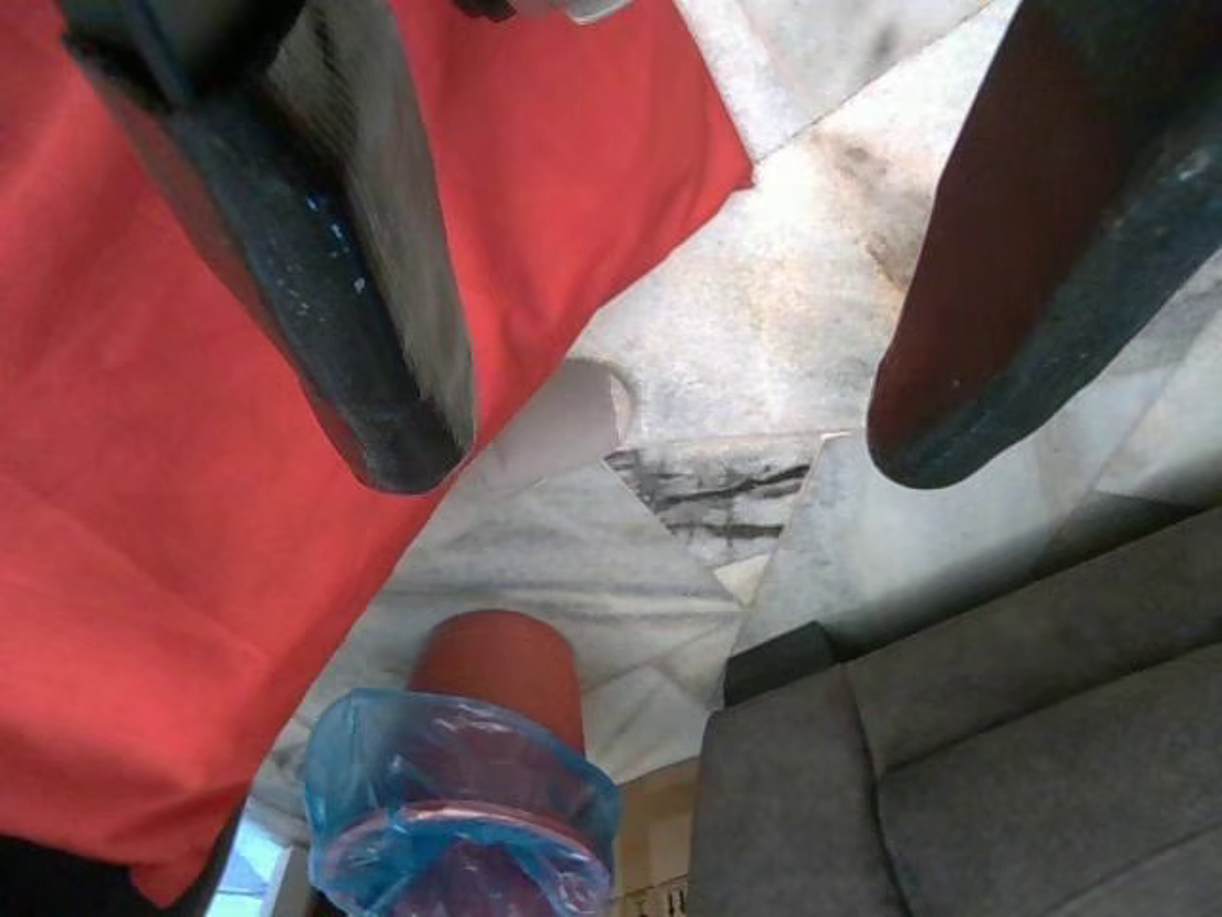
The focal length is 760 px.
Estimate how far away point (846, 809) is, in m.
0.673
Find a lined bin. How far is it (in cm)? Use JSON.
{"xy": [468, 812], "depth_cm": 63.1}
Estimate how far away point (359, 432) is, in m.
0.075
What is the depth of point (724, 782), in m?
0.765
